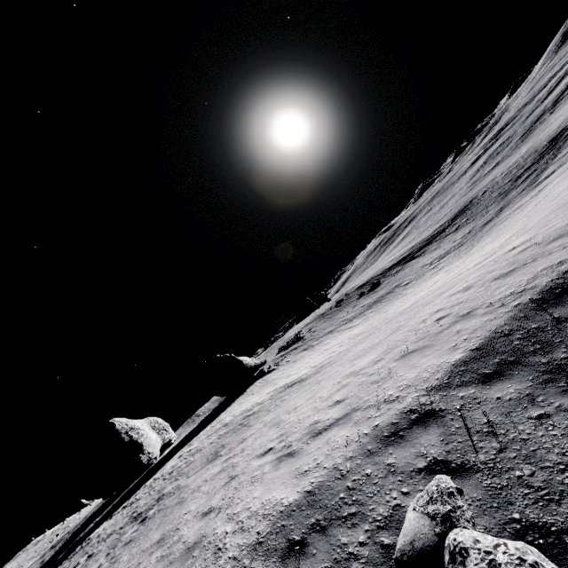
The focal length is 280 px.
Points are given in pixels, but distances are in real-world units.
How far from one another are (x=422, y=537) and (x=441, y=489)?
577 millimetres

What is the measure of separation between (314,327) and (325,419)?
126 ft

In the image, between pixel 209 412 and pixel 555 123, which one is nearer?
pixel 209 412

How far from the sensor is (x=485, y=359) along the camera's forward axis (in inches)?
212

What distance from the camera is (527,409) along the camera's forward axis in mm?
4078

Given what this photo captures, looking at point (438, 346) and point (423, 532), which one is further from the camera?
point (438, 346)

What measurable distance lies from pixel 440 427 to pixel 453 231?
4283 cm

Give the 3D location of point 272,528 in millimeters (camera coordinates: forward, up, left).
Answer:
(4602, -3962, 194)

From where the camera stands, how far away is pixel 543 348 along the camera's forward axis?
194 inches

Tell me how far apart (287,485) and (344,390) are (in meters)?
3.54

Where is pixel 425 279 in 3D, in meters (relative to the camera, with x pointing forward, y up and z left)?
(29.59, 0.51, -14.75)

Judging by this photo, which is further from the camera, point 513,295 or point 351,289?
point 351,289

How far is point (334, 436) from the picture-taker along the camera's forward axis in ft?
19.4

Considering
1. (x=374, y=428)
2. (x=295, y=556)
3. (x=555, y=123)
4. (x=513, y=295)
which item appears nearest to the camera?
(x=295, y=556)

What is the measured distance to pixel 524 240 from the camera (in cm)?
1078

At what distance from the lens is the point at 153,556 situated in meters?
6.88

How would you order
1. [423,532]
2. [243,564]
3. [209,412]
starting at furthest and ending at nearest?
[209,412] → [243,564] → [423,532]

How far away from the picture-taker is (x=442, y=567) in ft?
8.55

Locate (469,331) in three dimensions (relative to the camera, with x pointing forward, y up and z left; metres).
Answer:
(6.65, -1.11, -4.33)

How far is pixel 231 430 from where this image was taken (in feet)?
57.6

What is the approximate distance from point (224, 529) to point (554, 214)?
15461 millimetres

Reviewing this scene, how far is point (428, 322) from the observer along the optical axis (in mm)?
9320

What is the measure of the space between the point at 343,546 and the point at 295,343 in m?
39.1
